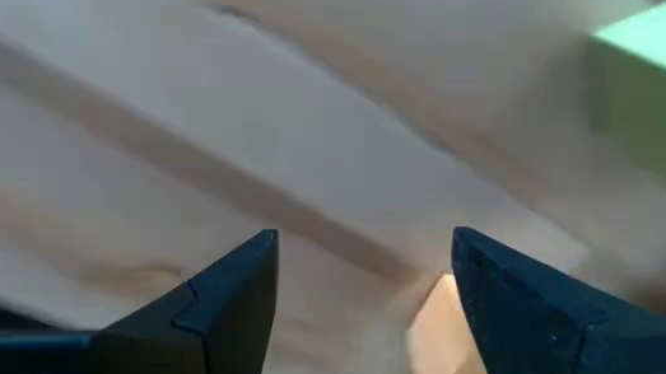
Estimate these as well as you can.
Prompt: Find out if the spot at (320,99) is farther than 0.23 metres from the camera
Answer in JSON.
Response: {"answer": false}

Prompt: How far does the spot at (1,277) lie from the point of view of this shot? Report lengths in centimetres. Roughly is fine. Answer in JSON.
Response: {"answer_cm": 14}

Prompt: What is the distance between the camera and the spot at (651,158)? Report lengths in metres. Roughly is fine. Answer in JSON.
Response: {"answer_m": 0.09}

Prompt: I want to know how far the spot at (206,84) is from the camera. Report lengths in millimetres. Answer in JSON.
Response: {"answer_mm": 99}

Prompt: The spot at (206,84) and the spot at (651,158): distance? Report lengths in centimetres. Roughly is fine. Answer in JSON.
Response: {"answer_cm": 10}

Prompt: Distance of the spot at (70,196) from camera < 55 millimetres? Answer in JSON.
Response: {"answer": false}

